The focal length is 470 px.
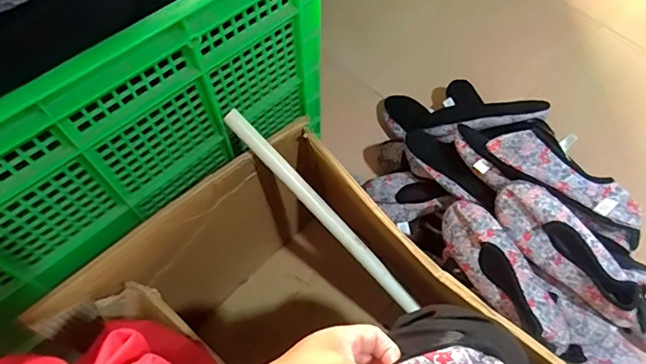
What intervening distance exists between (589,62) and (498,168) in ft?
1.942

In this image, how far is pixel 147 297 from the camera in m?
0.618

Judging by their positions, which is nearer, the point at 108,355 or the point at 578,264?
the point at 108,355

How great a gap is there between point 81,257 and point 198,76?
0.942 ft

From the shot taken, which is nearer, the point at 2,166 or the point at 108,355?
the point at 108,355

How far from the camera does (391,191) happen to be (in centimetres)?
86.0

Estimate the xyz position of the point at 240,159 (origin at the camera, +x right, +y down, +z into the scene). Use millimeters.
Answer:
(-117, -32, 676)

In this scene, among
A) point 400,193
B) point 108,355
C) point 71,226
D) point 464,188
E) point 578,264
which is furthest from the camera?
point 400,193

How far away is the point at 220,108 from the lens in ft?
2.098

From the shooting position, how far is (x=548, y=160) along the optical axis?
0.694m

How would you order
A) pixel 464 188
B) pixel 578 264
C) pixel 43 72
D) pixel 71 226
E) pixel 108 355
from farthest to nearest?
pixel 464 188 > pixel 578 264 > pixel 71 226 > pixel 43 72 > pixel 108 355

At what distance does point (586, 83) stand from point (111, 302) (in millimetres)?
1076

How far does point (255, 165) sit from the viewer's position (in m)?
0.698

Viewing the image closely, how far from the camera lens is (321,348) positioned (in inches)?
13.77

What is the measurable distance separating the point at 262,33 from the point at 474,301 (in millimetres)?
432

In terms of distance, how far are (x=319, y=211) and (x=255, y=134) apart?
0.463 feet

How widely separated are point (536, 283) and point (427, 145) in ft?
0.942

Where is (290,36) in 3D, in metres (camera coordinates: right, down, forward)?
(-0.045, -0.200, 0.650)

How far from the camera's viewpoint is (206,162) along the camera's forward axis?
696 millimetres

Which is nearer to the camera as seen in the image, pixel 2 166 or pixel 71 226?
pixel 2 166

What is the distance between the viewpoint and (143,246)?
25.18 inches

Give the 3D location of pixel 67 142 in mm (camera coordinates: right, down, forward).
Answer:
(-266, -41, 507)

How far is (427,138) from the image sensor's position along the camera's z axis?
821 millimetres
